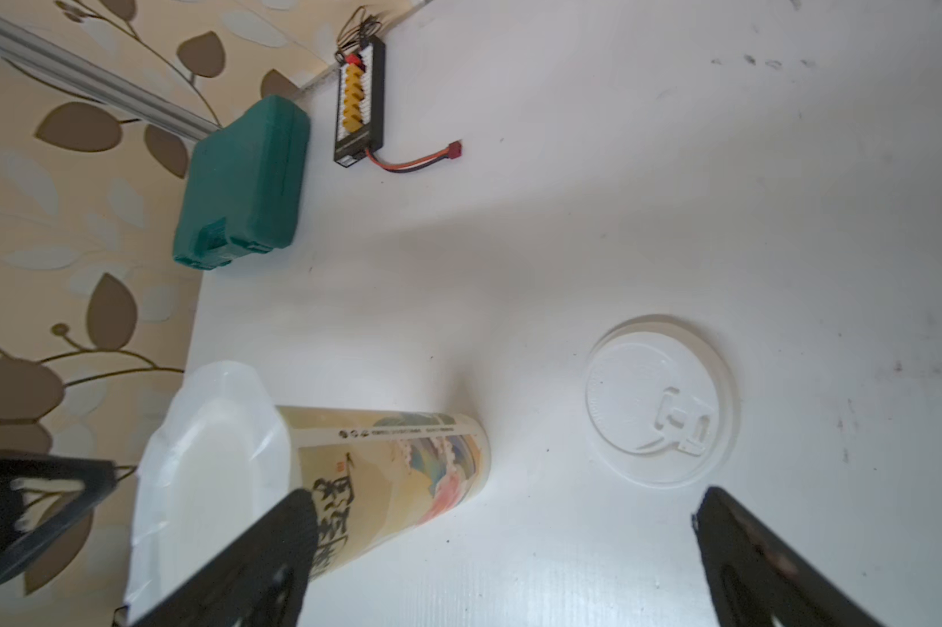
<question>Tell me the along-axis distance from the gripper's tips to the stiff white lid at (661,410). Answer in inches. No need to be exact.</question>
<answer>5 inches</answer>
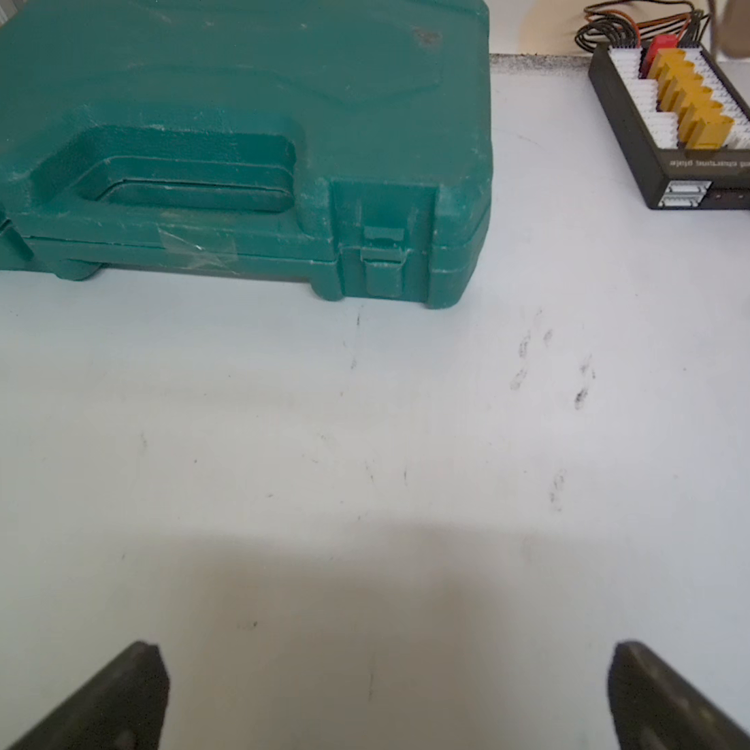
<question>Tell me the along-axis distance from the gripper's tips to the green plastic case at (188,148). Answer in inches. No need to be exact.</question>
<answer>6 inches</answer>
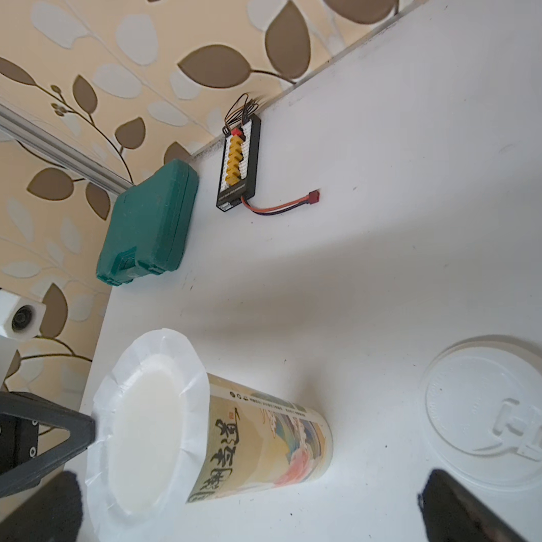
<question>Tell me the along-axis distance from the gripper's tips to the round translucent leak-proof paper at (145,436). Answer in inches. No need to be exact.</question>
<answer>3 inches</answer>
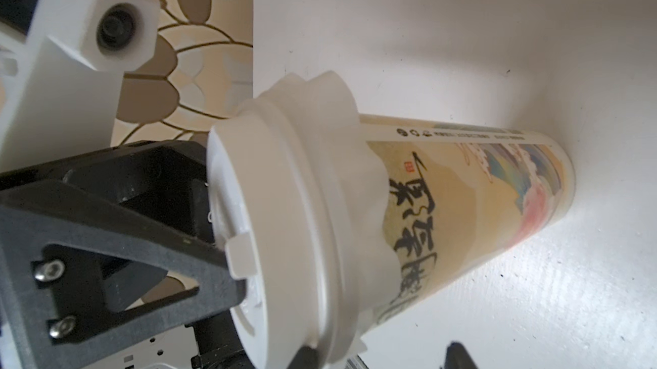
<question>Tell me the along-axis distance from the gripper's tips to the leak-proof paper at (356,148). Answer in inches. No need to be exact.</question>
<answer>1 inch</answer>
